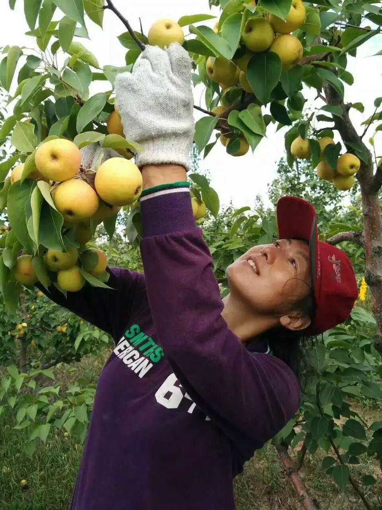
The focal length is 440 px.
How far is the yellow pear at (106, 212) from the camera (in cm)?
100.4
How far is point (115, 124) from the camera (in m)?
1.08
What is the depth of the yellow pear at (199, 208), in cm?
144.9
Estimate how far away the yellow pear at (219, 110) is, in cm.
148.1
